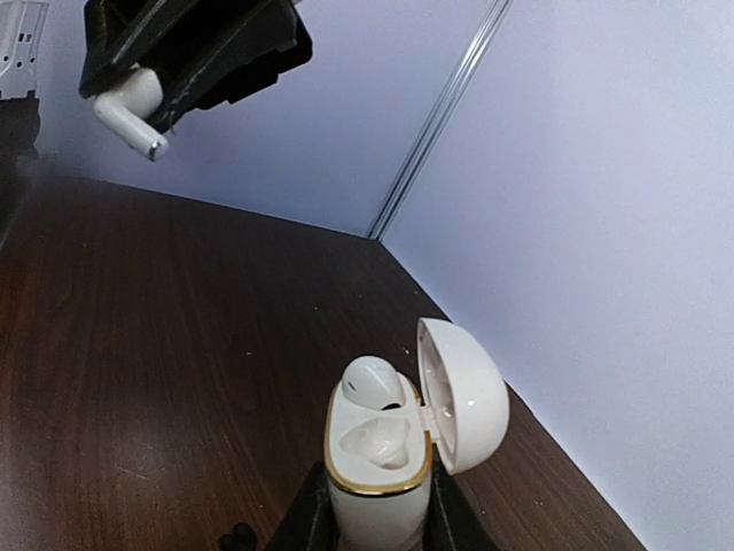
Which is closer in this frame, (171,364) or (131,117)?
(131,117)

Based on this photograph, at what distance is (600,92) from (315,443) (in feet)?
2.27

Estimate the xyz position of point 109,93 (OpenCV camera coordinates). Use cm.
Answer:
(-6.1, -4.1, 6.9)

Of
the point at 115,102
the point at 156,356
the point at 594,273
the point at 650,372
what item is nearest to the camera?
the point at 115,102

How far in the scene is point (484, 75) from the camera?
756mm

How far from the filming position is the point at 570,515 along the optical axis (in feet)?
1.23

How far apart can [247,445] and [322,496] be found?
255 mm

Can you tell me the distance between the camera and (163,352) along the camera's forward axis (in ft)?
1.06

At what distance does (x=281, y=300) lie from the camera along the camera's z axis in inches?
19.83

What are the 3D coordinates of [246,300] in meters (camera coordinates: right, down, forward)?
(-0.156, 0.033, 0.464)

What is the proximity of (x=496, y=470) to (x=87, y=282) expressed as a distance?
50.3 centimetres

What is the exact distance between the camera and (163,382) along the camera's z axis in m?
0.30

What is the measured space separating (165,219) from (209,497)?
421 millimetres

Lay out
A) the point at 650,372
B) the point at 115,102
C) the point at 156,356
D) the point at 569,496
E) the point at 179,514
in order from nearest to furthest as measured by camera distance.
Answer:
1. the point at 115,102
2. the point at 179,514
3. the point at 156,356
4. the point at 569,496
5. the point at 650,372

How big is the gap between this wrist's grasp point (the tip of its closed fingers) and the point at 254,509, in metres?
0.21

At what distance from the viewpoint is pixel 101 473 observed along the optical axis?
0.20 meters

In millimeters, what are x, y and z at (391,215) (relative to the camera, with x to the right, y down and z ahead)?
(46, -138, 921)

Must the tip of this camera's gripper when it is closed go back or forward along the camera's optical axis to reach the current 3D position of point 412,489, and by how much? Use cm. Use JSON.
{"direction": "back", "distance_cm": 2.7}

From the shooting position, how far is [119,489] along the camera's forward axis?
198 millimetres

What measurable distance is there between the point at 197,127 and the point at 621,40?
0.78 meters

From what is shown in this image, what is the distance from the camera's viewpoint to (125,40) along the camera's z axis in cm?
6.6

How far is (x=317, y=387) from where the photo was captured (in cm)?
39.6

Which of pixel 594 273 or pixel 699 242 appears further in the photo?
pixel 594 273

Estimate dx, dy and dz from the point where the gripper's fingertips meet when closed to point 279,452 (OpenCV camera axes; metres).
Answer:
(-0.081, 0.098, 0.209)

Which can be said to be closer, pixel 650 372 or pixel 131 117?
pixel 131 117

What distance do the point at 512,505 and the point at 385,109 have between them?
73.6 cm

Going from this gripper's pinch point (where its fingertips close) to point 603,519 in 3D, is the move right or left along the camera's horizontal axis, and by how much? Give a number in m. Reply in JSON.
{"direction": "right", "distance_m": 0.312}
